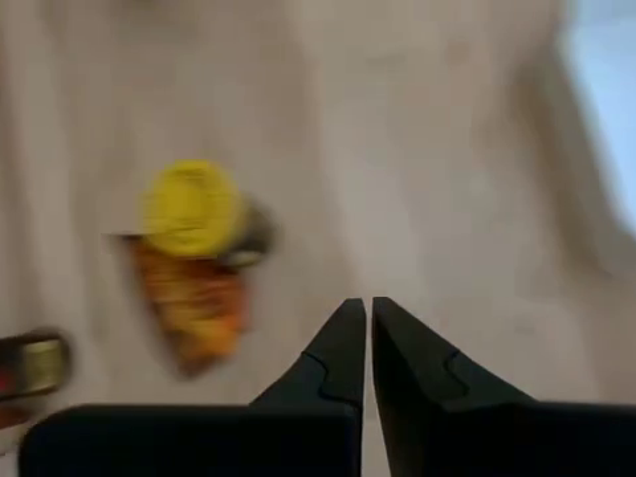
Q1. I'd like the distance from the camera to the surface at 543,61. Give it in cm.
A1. about 28.3 centimeters

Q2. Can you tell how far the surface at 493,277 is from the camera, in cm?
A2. about 29.3 centimeters

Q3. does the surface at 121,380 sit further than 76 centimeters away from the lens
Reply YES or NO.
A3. NO

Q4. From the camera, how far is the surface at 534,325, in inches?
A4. about 11.3 inches

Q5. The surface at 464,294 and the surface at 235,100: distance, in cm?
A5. about 22.2 centimeters

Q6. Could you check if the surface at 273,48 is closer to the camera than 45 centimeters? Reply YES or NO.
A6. YES

